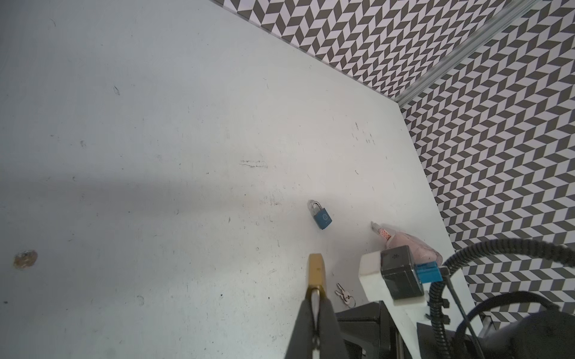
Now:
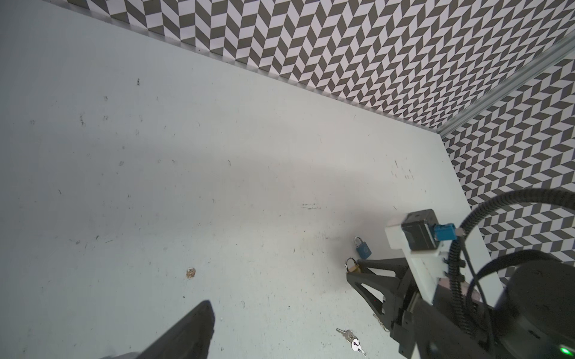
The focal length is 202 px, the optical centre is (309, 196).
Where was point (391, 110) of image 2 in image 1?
[350, 70]
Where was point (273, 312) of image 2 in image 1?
[196, 305]
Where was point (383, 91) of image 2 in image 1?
[341, 42]
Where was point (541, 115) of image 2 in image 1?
[489, 82]
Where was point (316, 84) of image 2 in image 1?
[261, 20]
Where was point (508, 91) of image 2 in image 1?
[461, 58]
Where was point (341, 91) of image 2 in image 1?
[294, 36]
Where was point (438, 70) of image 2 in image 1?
[399, 23]
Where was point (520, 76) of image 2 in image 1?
[472, 42]
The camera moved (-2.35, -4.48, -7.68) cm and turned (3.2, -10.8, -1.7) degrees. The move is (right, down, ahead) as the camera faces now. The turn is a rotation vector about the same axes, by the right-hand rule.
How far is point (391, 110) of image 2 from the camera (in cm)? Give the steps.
Same point in image 1: (350, 70)
Lens distortion: small, but non-square pixels can throw off triangulation
Estimated depth ≈ 65.0 cm
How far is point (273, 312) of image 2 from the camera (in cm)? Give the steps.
Same point in image 1: (196, 305)
Lens distortion: small, but non-square pixels can throw off triangulation
Estimated depth ≈ 28.0 cm
